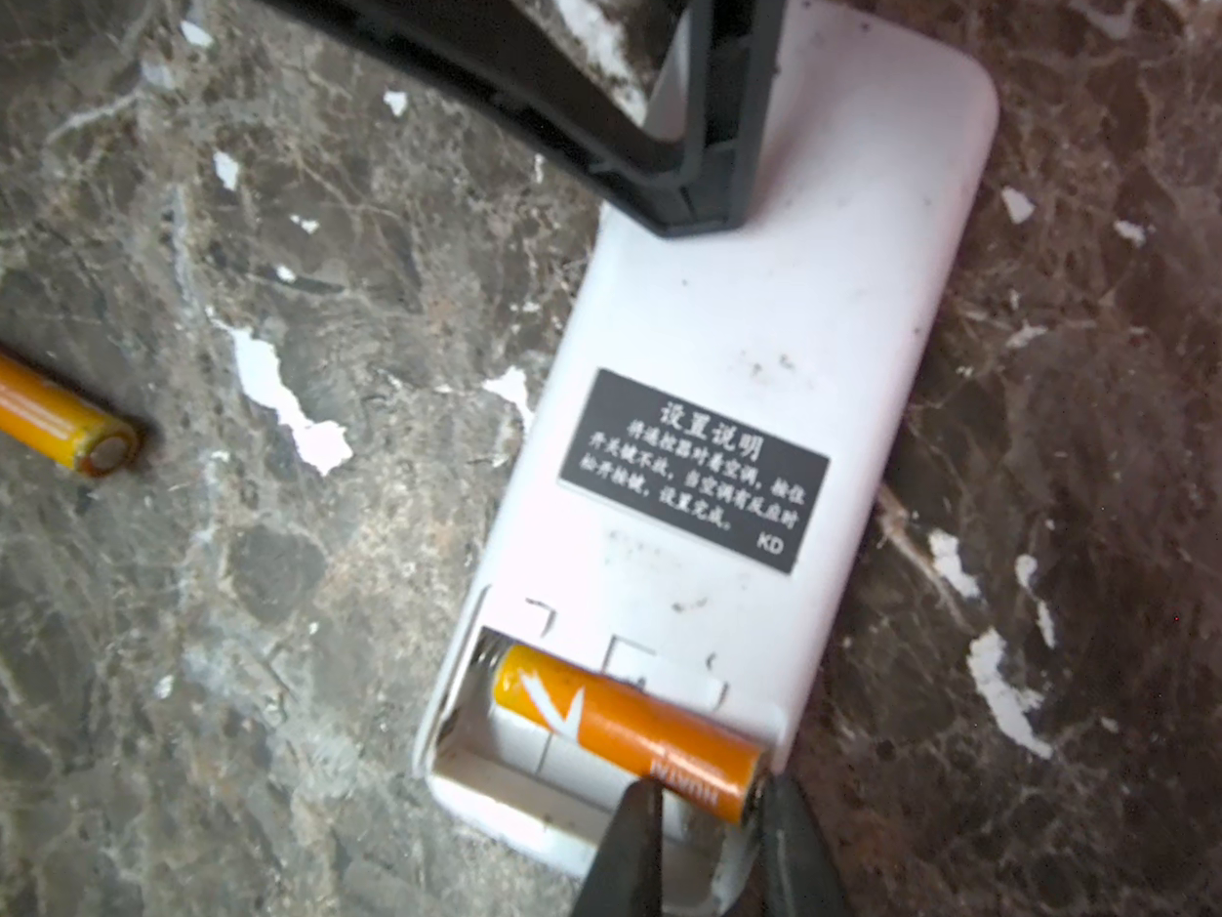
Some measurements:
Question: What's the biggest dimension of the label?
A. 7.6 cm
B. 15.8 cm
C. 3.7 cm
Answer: C.

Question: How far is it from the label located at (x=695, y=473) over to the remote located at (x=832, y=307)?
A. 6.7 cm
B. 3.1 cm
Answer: B.

